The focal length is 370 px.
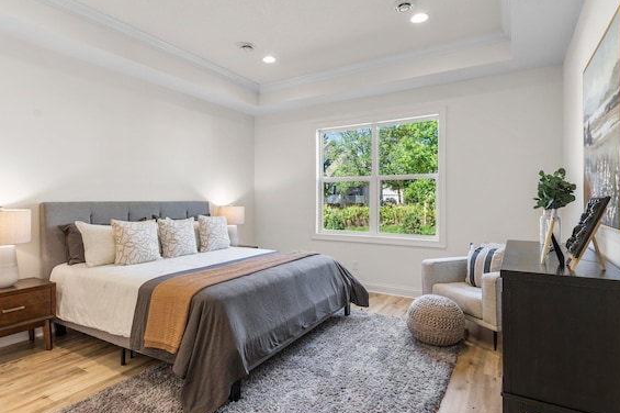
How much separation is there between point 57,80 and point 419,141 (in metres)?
3.82

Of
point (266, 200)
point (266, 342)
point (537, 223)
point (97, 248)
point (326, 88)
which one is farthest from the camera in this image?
point (266, 200)

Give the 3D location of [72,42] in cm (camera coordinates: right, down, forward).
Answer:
(-201, -139, 306)

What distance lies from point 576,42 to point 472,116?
1.28 metres

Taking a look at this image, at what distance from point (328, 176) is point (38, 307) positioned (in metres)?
3.57

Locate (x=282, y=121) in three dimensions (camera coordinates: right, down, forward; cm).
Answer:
(-41, -124, 537)

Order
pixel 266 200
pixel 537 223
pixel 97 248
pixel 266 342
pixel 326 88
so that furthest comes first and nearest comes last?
1. pixel 266 200
2. pixel 326 88
3. pixel 537 223
4. pixel 97 248
5. pixel 266 342

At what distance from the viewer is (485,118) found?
400 centimetres

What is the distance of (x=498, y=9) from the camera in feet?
10.2

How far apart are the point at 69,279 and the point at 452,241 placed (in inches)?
149

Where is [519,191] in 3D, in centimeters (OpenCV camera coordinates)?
(215, -15, 385)

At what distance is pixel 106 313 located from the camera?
8.47 feet

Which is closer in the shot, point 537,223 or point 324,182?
point 537,223

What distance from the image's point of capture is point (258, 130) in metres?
5.61

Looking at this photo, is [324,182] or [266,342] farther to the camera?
[324,182]

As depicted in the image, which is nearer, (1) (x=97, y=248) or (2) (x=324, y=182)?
(1) (x=97, y=248)

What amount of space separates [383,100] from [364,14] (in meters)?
1.50

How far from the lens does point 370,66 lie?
14.0 ft

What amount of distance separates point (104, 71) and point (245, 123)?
2.14m

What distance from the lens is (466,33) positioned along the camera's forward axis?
3.54m

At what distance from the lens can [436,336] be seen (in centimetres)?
288

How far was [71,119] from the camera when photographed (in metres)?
3.38

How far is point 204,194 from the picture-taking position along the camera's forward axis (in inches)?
190
